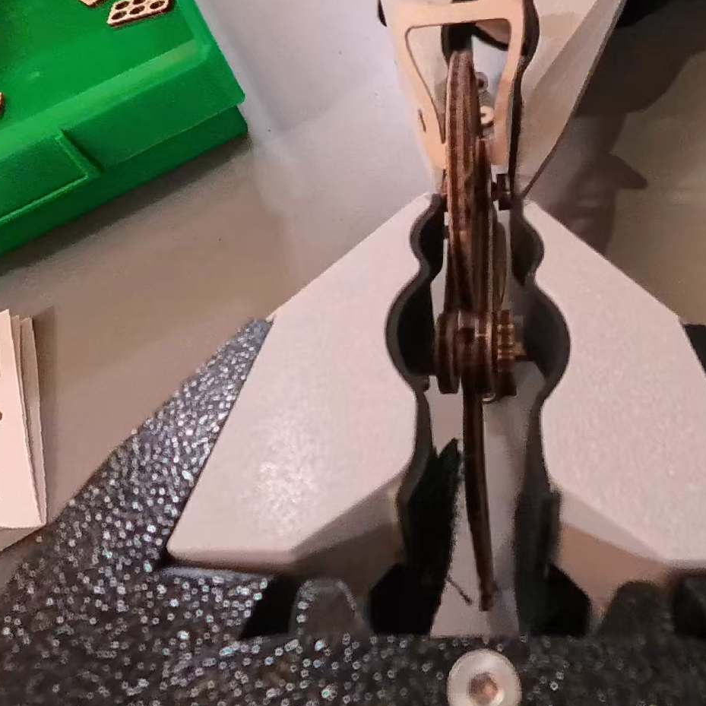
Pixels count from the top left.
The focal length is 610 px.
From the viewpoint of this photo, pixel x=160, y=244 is 10.4 in away.
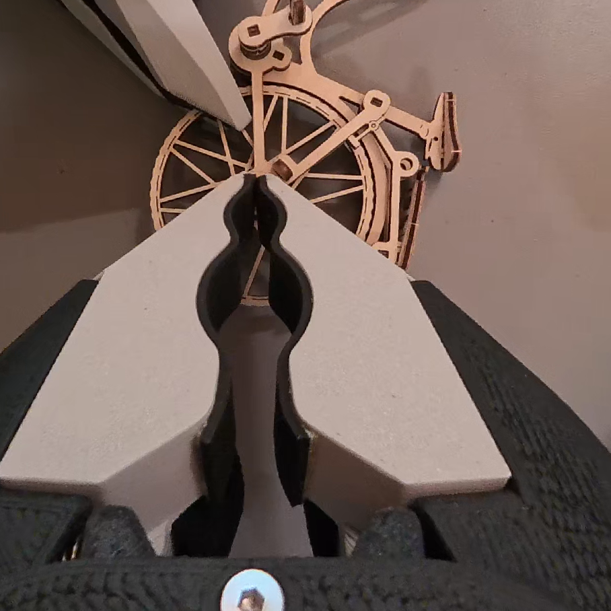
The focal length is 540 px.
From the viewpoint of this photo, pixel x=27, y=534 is 2.4 in away.
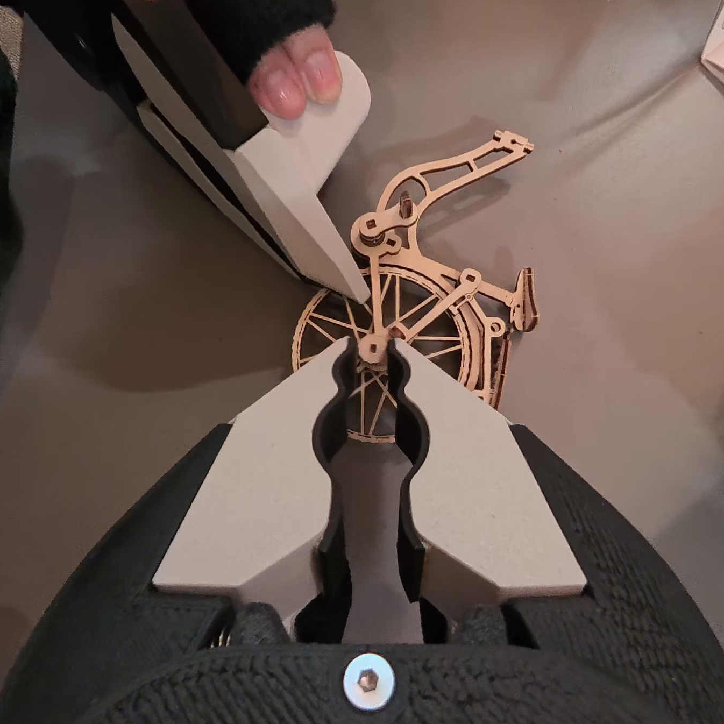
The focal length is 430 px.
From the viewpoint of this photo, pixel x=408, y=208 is 5.8 in away.
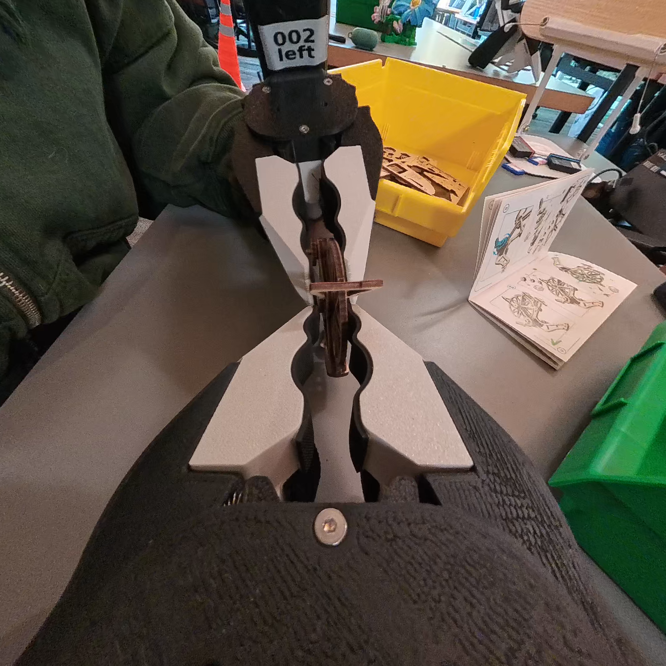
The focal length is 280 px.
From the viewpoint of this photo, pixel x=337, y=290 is 4.7 in away.
